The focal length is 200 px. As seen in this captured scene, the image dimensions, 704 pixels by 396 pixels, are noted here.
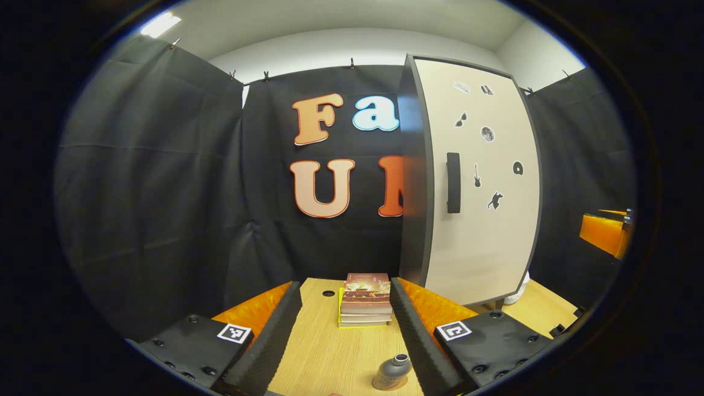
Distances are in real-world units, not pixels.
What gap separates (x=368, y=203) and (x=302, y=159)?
414mm

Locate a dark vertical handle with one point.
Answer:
(454, 182)

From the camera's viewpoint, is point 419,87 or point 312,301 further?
point 312,301

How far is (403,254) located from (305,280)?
0.539m

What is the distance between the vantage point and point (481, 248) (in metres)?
0.406

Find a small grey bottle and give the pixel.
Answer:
(392, 372)

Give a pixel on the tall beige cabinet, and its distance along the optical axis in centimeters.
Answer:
(483, 181), 39.4 centimeters

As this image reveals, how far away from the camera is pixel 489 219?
0.400 m

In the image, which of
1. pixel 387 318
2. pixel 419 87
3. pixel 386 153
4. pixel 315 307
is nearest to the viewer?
pixel 419 87

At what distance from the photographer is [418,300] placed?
0.348 ft

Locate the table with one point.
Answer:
(325,357)

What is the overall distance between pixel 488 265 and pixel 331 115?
1.003 meters

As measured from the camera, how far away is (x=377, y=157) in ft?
2.948

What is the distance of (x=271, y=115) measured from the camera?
0.951 m

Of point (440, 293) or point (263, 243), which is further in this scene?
point (263, 243)

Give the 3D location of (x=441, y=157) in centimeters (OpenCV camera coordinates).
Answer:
(20.3, -10.3, 39.8)

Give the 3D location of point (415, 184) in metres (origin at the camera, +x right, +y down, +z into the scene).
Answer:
(0.186, -0.043, 0.547)

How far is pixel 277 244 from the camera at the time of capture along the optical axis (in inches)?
37.52

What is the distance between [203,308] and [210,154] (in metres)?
0.813

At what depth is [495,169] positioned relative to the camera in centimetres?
39.1

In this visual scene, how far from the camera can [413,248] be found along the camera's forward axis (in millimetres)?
538
